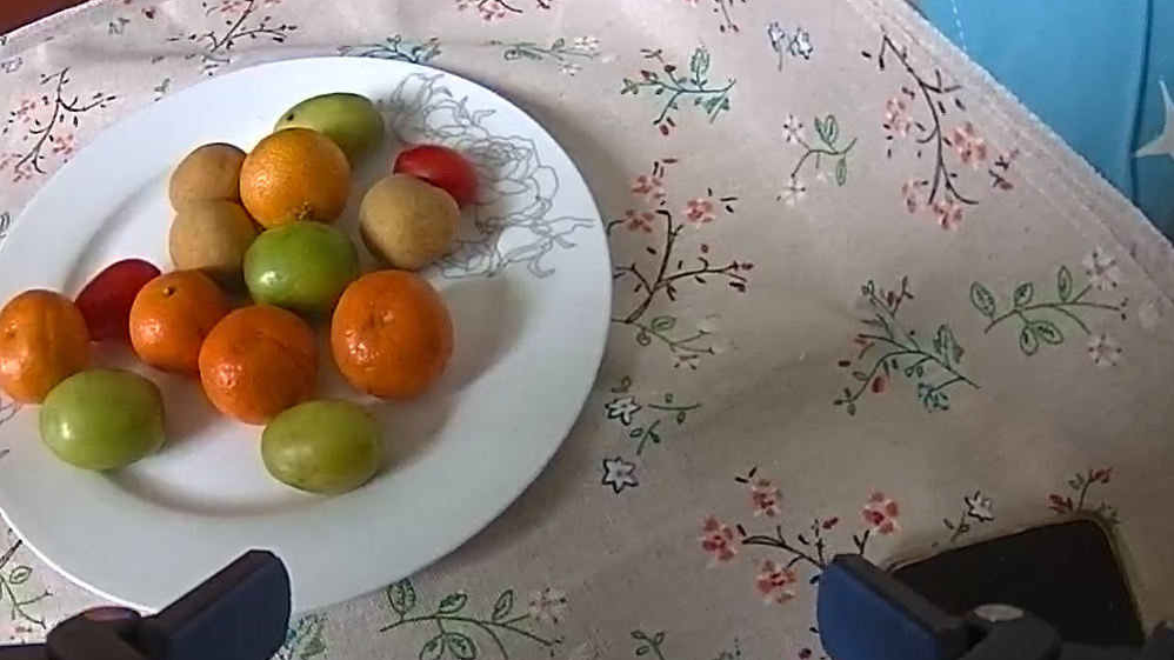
If you average the pixel positions of the tan fruit at pixel (411, 221) and the dark phone, is the result to the left or right of the tan fruit at pixel (411, 221)?
right

Suppose the dark phone stays put and the orange at pixel (391, 327) gets nudged away from it. Seen from the camera, does the orange at pixel (391, 327) slide left or right?
left

